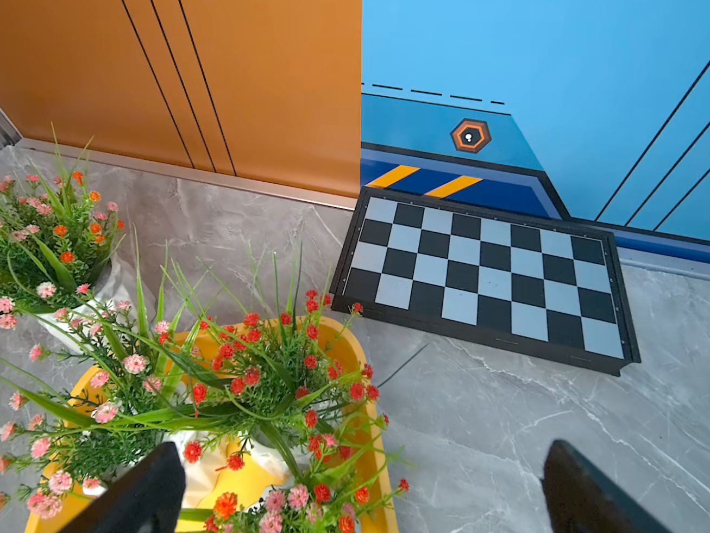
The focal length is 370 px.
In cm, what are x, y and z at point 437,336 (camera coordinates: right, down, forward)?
(9.3, 7.2, 41.2)

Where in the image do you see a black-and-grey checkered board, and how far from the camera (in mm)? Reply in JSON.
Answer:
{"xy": [484, 278], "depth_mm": 407}

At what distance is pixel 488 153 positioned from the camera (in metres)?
0.443

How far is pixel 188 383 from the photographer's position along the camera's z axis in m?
0.234

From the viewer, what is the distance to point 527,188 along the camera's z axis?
18.45 inches

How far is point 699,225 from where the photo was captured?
0.451 metres

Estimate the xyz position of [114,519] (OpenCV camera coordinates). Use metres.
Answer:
(-0.047, 0.046, 0.074)

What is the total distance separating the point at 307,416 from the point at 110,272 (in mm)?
259

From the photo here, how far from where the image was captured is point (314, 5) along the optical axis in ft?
1.184

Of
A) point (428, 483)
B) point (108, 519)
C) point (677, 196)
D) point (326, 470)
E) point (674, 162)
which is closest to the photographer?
point (108, 519)

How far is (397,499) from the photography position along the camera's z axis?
1.082 feet

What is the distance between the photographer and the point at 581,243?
0.433 meters

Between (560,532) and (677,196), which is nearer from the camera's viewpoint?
(560,532)

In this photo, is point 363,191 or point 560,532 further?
point 363,191

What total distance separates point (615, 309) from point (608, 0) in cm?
27.5

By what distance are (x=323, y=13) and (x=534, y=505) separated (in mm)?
477

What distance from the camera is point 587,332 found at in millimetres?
372

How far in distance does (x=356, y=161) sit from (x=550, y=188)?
255 mm
